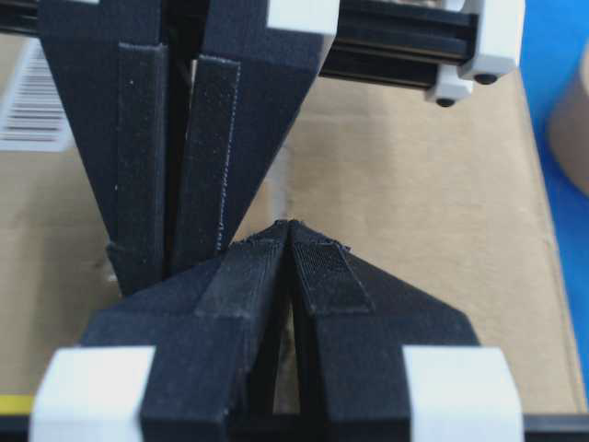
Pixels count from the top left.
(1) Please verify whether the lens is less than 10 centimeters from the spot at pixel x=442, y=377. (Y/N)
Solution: Y
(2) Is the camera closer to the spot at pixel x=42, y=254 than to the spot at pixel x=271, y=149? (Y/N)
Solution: N
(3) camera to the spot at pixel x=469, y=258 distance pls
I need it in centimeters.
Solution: 17.7
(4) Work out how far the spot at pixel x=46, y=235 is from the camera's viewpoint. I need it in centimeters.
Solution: 18.2
